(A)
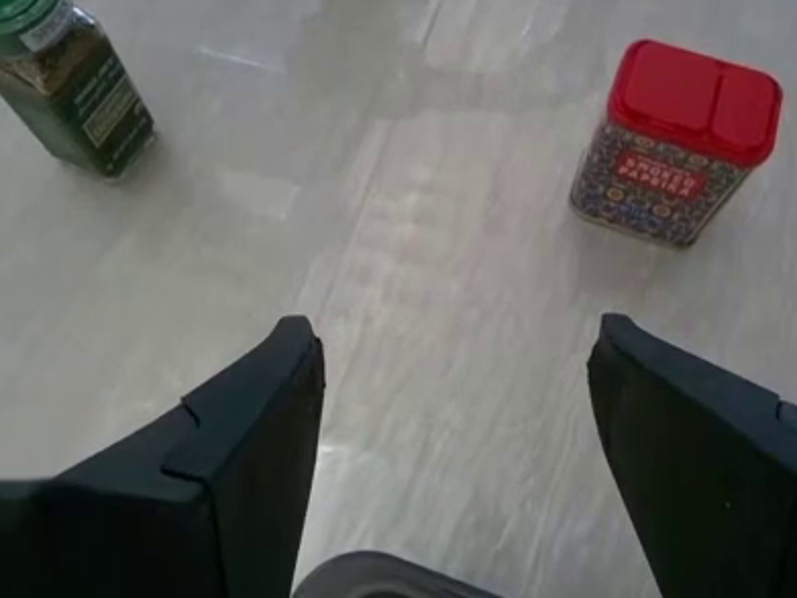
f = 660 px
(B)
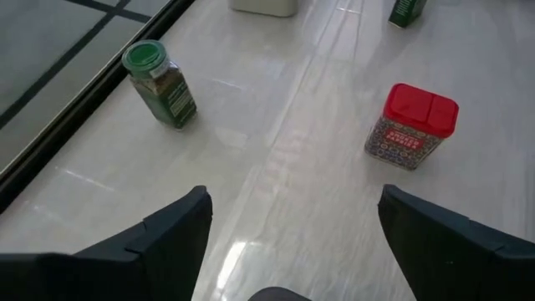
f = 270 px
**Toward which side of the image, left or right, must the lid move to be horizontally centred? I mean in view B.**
left

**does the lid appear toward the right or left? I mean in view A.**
right

